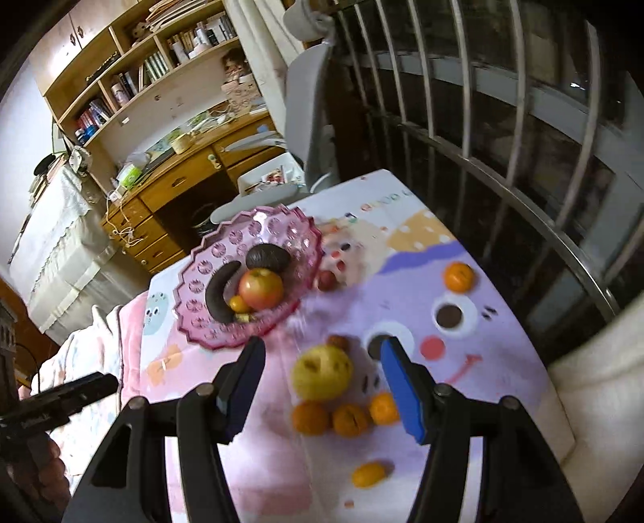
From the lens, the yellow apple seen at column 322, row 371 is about 25.5 cm away.
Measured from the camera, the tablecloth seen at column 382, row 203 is 46.3 cm away.
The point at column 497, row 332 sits 26.6 cm from the camera.
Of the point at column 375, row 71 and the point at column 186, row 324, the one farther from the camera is the point at column 375, row 71.
